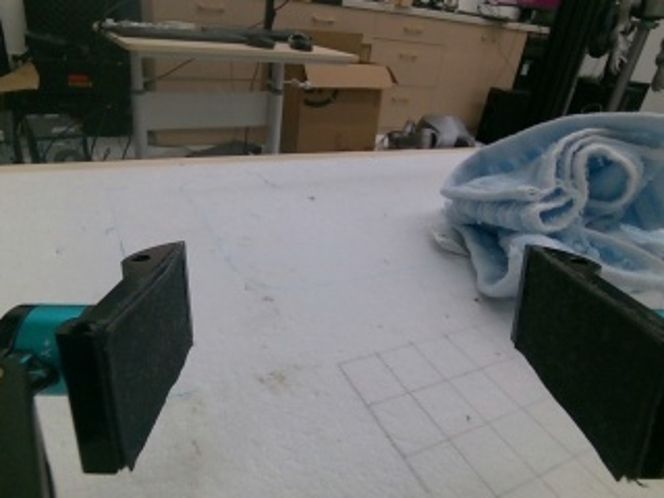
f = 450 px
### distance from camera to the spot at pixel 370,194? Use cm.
approximately 37.4 cm

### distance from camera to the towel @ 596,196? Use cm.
approximately 26.8 cm

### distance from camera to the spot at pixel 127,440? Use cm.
approximately 6.8 cm

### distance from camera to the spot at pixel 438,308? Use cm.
approximately 23.7 cm

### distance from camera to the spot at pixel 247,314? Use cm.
approximately 21.1 cm

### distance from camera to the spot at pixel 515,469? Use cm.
approximately 15.5 cm

